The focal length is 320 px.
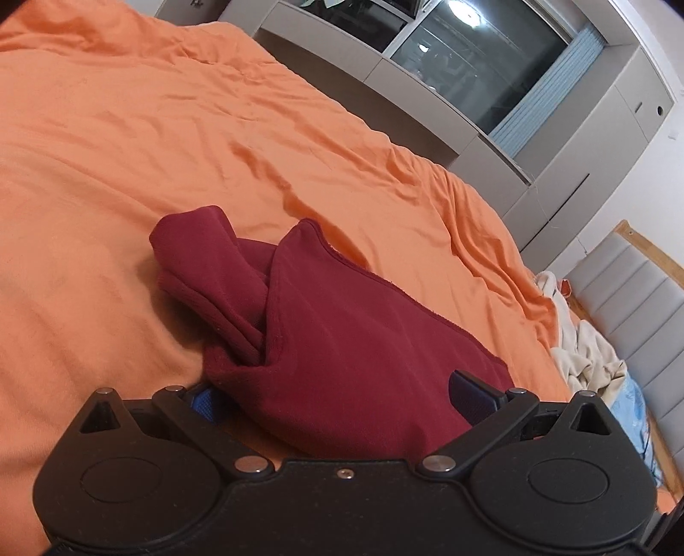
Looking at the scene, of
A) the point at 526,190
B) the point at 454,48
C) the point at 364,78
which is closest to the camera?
the point at 364,78

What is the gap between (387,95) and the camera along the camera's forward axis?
1.48 meters

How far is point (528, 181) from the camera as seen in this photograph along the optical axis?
165.5 centimetres

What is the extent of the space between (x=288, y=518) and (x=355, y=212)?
533mm

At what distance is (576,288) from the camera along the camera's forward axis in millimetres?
1322

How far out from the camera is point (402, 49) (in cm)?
193.3

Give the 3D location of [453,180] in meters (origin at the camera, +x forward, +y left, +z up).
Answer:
(0.901, -0.326, 0.355)

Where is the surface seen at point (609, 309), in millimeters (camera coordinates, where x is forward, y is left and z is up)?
(1090, -1189, -61)

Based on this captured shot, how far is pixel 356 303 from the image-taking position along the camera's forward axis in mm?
299

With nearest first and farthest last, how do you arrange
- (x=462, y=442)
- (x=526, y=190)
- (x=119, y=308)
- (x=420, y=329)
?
(x=462, y=442), (x=119, y=308), (x=420, y=329), (x=526, y=190)

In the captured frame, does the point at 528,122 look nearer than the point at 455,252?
No

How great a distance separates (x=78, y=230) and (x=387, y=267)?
1.320ft

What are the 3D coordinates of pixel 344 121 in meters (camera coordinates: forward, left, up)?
(0.873, 0.008, 0.530)

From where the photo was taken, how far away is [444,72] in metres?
2.04

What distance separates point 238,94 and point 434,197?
629 millimetres

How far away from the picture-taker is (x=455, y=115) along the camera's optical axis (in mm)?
1498

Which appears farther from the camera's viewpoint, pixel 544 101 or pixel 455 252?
pixel 544 101

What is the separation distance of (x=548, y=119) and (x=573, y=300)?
142.6 centimetres

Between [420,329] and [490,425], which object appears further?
[420,329]

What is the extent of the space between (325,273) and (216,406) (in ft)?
0.67

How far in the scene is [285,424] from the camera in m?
0.12

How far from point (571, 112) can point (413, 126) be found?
1.20 m

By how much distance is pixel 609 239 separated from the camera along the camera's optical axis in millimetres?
1254
